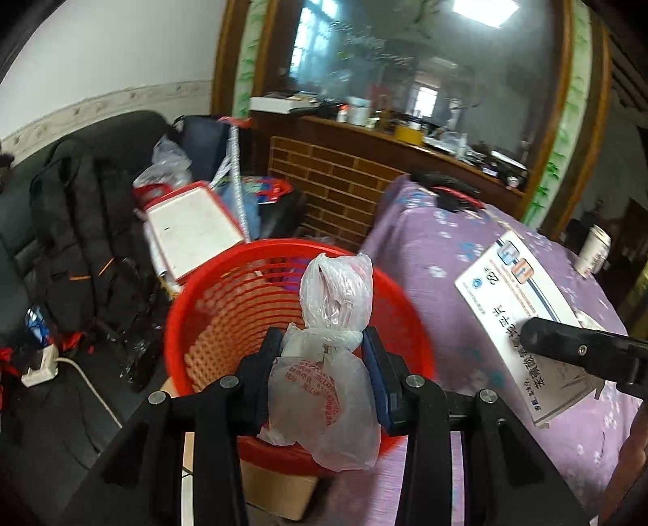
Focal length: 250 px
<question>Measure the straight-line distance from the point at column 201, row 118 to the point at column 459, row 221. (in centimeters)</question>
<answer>93.7 centimeters</answer>
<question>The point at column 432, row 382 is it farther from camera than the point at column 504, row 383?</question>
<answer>no</answer>
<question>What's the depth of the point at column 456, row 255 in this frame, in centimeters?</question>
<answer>37.4 centimeters</answer>
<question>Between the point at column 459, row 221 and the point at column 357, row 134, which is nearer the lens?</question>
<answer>the point at column 459, row 221</answer>
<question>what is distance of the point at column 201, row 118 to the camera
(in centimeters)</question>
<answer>74.3 centimeters</answer>
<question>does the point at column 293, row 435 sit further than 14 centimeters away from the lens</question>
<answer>no</answer>
